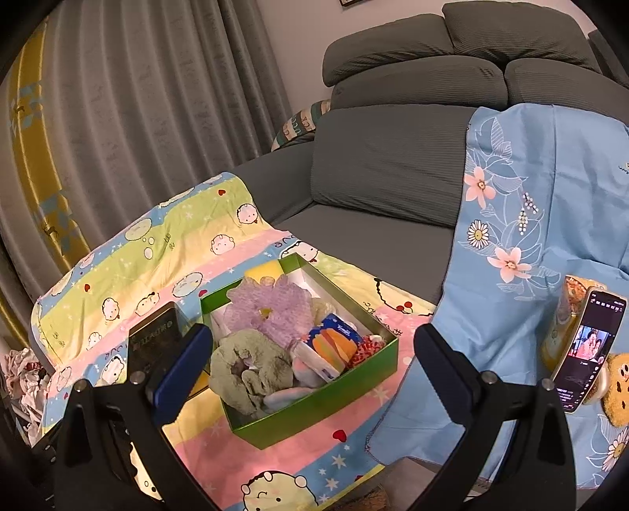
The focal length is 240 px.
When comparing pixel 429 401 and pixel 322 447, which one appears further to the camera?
pixel 429 401

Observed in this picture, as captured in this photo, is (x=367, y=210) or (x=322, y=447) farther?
(x=367, y=210)

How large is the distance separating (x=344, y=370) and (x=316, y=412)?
0.207 feet

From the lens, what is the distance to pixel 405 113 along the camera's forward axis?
58.5cm

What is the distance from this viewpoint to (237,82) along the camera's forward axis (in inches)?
40.36

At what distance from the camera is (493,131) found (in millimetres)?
386

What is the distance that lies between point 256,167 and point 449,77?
74.2 cm

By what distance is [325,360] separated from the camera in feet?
0.69

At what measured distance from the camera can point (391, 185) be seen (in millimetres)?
610

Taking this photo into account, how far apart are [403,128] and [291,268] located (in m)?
0.50

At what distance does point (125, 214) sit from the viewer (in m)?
0.86

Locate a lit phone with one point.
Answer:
(589, 350)

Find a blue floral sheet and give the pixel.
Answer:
(542, 204)

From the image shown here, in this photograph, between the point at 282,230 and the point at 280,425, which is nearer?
the point at 280,425

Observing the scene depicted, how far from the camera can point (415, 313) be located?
1.151ft

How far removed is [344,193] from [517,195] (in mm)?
508

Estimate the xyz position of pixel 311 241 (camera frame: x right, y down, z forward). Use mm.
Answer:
(-12, -42, 654)

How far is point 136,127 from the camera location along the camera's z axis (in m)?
0.78

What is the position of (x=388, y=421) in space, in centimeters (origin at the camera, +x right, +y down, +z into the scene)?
(8.5, 18.9, 22.4)
